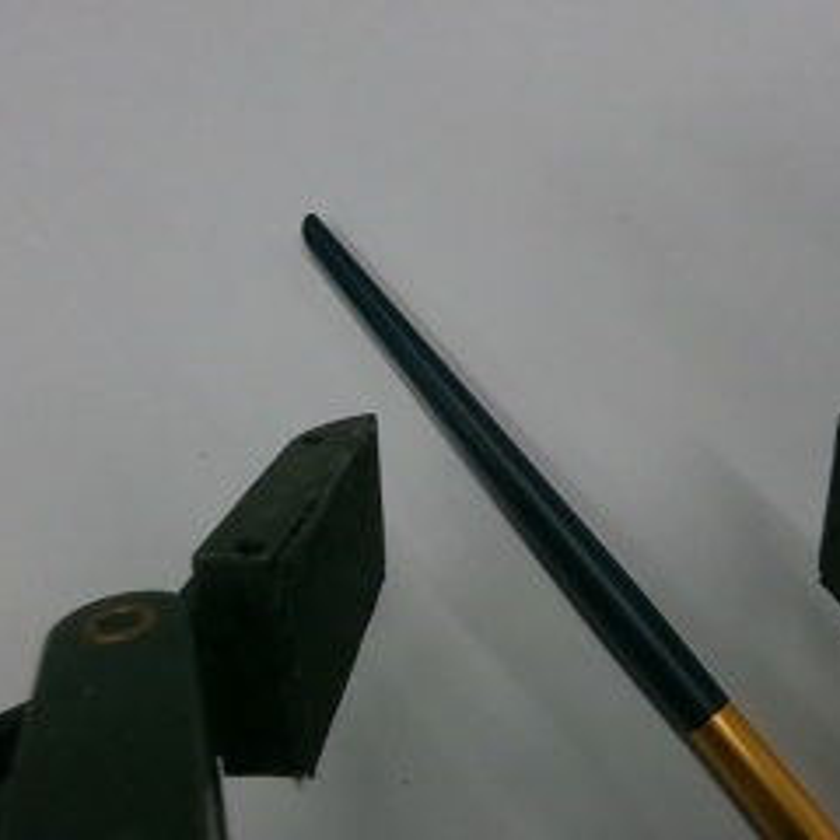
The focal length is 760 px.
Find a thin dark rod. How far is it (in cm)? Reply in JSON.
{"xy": [607, 600], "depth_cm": 11.2}
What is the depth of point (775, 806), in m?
0.101
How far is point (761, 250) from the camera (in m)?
0.139
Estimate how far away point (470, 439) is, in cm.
12.3
